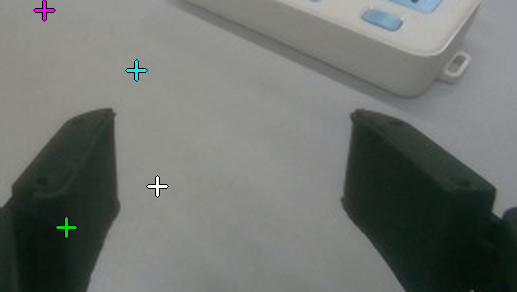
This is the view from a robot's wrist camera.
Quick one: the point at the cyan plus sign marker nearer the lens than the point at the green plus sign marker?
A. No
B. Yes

A.

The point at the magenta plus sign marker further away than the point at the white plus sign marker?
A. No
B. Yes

B.

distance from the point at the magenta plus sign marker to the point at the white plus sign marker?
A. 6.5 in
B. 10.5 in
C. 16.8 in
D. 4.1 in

A.

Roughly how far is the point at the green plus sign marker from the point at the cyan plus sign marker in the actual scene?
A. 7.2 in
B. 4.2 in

A.

